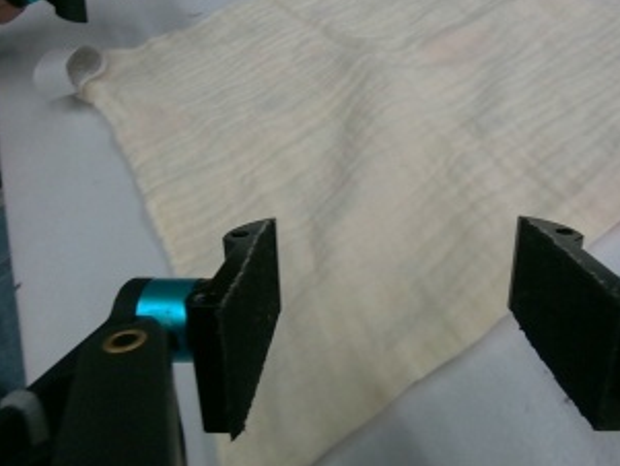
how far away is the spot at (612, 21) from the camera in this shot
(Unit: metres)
Approximately 0.219 metres.
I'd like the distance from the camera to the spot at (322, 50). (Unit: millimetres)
Somewhere near 261 millimetres.
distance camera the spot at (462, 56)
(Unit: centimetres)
It's 22.8 centimetres away.
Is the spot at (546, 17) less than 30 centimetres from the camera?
Yes.
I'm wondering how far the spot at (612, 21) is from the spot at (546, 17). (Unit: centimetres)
roughly 3.3 centimetres
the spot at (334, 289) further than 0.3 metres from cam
No.
